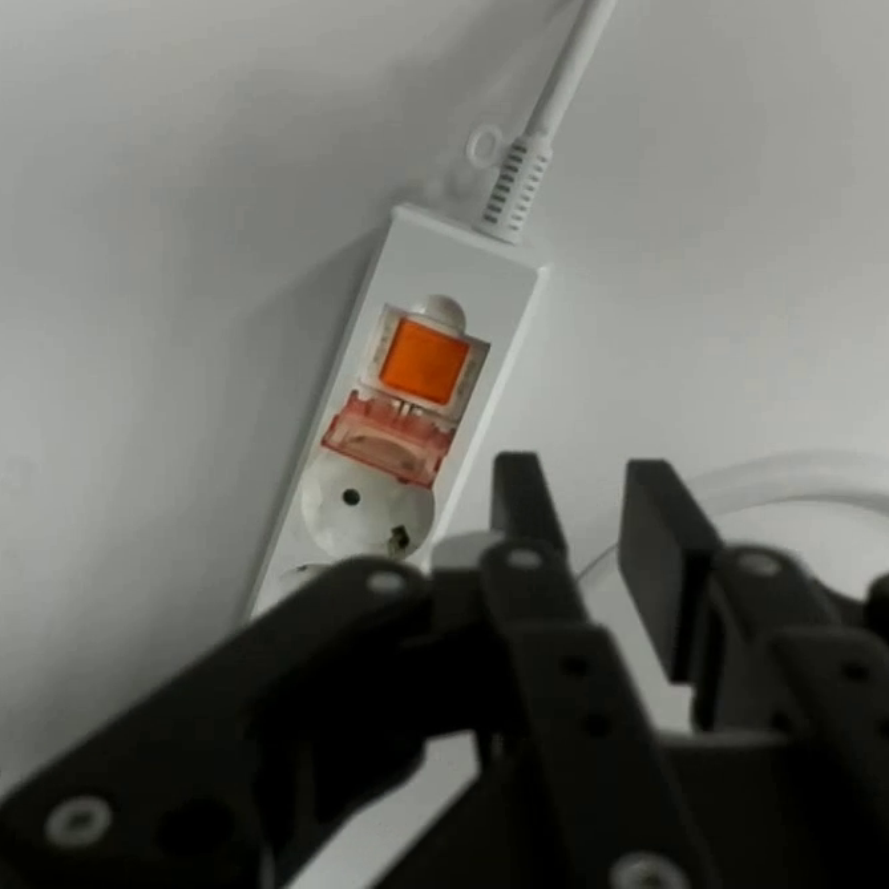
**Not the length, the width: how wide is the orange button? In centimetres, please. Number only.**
2.2

